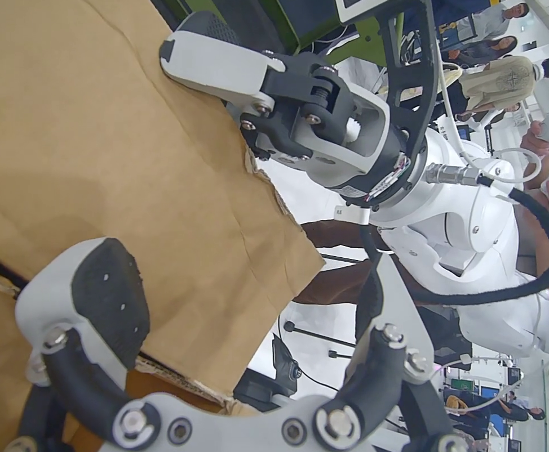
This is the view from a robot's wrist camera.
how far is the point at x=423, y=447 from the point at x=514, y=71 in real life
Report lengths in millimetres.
Around 3820 mm.
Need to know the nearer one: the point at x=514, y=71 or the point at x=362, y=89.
That would be the point at x=362, y=89.
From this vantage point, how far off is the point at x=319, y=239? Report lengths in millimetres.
About 1187 mm from the camera.
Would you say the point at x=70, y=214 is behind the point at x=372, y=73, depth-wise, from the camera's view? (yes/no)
No
